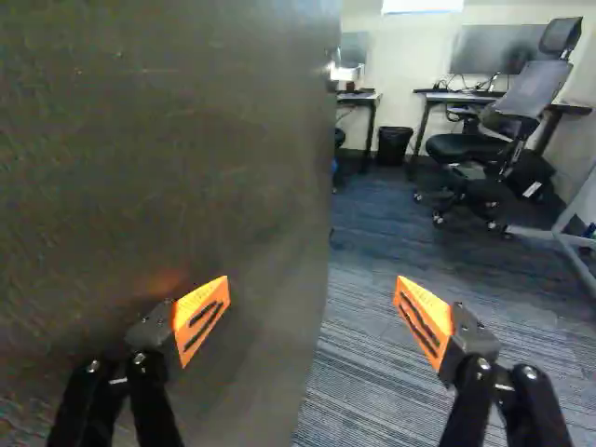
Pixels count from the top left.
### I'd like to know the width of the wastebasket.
Somewhere near 1.0 feet.

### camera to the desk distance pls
Roughly 6.5 feet.

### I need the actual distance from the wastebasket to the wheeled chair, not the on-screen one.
Approximately 4.0 feet.

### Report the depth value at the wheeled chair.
About 4.7 feet from the camera.

